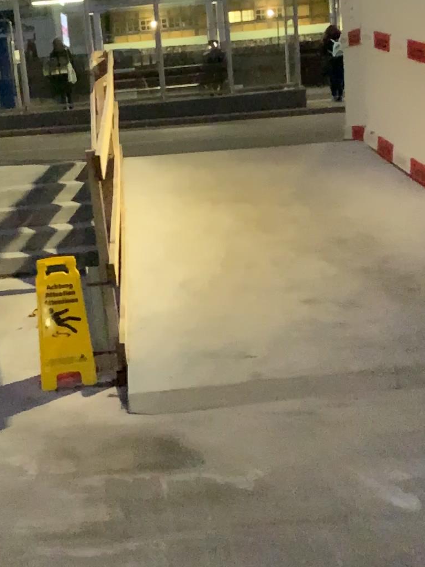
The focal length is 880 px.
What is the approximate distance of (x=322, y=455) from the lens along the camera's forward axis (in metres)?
3.37

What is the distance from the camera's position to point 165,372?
4180mm

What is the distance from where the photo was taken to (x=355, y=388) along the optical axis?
3.93 m

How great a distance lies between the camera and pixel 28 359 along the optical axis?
471 cm

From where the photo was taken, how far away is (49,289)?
4465 millimetres

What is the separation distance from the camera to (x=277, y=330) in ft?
15.1

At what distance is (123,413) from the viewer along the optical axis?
12.6 feet

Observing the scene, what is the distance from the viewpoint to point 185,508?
303cm
